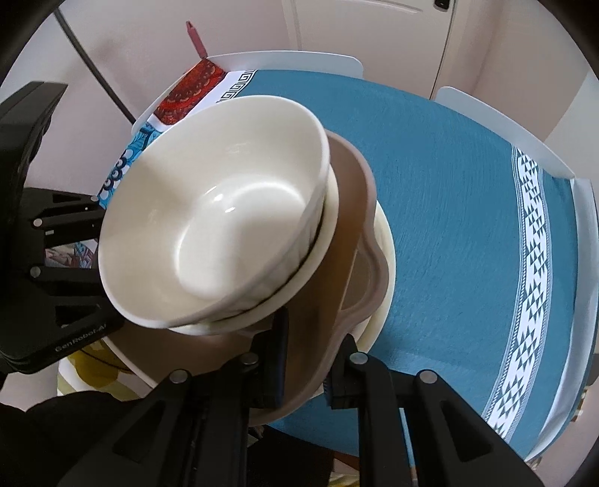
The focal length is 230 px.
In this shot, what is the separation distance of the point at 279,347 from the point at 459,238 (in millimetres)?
182

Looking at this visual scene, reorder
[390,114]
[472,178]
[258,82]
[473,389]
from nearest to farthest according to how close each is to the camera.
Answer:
[473,389], [472,178], [390,114], [258,82]

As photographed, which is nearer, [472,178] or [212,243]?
[212,243]

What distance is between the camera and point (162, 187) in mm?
137

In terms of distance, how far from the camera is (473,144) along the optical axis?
20.0 centimetres

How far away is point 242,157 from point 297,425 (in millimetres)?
199

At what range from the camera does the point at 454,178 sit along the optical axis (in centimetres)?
19.0

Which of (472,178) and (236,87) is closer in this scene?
(472,178)

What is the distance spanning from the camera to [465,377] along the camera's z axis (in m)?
0.132

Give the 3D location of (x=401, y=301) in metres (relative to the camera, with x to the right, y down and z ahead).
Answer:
(0.079, 0.037, 0.162)

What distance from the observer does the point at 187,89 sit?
11.06 inches

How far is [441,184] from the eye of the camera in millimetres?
190

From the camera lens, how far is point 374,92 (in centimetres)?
23.9

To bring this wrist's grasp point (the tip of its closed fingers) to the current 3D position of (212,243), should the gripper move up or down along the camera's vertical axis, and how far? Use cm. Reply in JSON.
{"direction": "up", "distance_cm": 4.3}

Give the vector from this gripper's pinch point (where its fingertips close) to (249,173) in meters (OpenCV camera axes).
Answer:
(-0.037, -0.095, 0.031)

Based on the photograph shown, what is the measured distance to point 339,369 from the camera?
7.5 cm

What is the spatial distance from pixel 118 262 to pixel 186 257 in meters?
0.053

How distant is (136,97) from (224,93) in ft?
1.597

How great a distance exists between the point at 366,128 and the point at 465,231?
0.150 m

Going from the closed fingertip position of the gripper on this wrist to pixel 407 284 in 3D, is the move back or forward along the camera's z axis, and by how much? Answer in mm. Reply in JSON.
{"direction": "forward", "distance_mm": 36}

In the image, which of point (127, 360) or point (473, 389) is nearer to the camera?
point (127, 360)

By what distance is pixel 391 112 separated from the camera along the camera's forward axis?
8.87 inches

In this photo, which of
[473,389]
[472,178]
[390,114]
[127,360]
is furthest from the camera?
[390,114]

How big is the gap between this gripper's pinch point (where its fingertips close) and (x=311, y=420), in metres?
0.085

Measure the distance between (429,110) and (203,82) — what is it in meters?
0.358

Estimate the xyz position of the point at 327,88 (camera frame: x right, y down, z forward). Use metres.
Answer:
(0.040, -0.221, 0.251)

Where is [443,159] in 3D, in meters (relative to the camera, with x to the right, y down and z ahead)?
(0.158, -0.101, 0.198)
